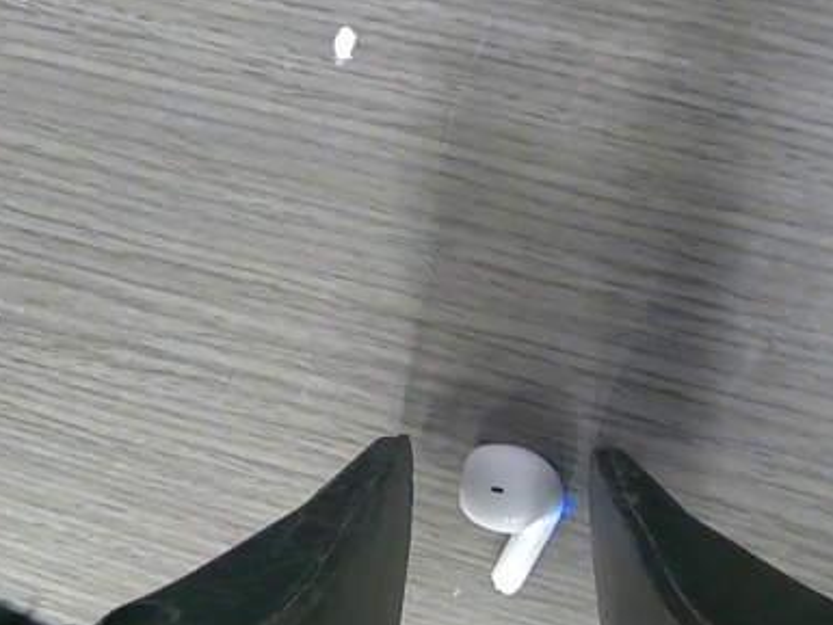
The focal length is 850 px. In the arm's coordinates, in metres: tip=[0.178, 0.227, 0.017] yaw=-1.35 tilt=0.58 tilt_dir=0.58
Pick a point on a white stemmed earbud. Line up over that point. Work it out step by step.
White stemmed earbud: pixel (511, 487)
Where the gripper would land: (495, 468)
Offset right in the picture ≈ 0.003 m
Offset up in the picture ≈ -0.004 m
Picture right, in the arm's axes = (cos(yaw), sin(yaw)) = (cos(-1.35), sin(-1.35)) = (0.219, -0.976)
Picture up, in the arm's axes = (-sin(yaw), cos(yaw)) = (0.976, 0.219)
Move = offset right × picture right + offset up × picture up = 0.003 × (0.219, -0.976) + (-0.004) × (0.976, 0.219) = (-0.003, -0.004) m
New position = tip + move = (0.178, 0.227) + (-0.003, -0.004) = (0.175, 0.223) m
Distance to move = √((-0.003)² + (-0.004)²) = 0.005 m
Lined up already (within 0.02 m)? 0.005 < 0.02, so yes
